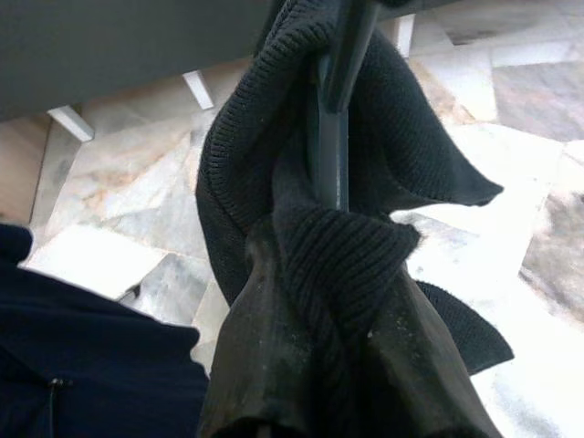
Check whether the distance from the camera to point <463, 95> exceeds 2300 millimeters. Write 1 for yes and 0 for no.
0
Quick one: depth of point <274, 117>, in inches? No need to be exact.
~4 inches
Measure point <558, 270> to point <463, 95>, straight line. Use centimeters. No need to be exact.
~48 centimeters
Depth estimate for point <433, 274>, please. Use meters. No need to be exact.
~0.76 meters
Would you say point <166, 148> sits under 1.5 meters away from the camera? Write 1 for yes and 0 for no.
1
